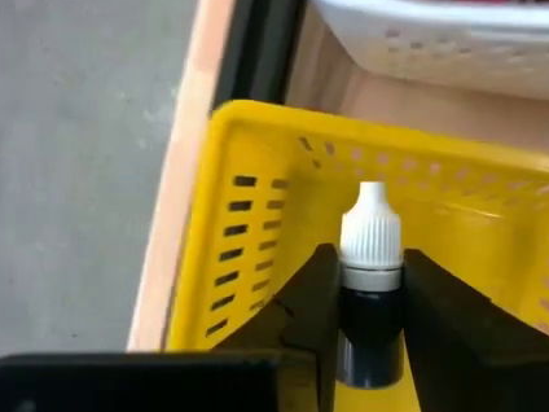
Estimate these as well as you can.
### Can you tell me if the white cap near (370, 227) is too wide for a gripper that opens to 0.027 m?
No.

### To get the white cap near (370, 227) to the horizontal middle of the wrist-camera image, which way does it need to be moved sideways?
Left.

